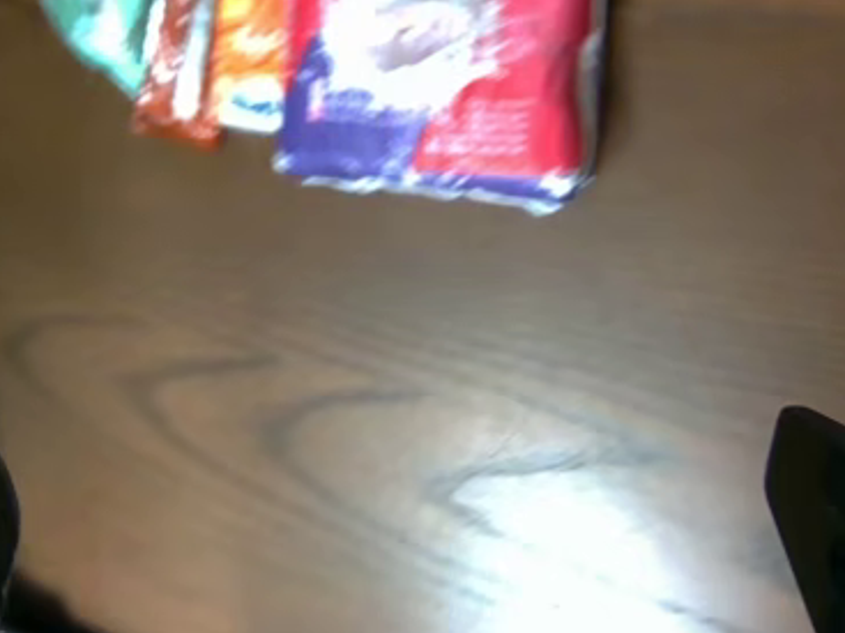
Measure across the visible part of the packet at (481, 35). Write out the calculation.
Real size ≈ 12.7 cm
Edge pixels: (291, 26), (601, 42)
Size in the image = √((601 − 291)² + (42 − 26)²) = 310 px
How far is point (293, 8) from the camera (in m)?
0.32
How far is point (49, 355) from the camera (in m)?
0.47
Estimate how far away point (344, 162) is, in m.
0.31
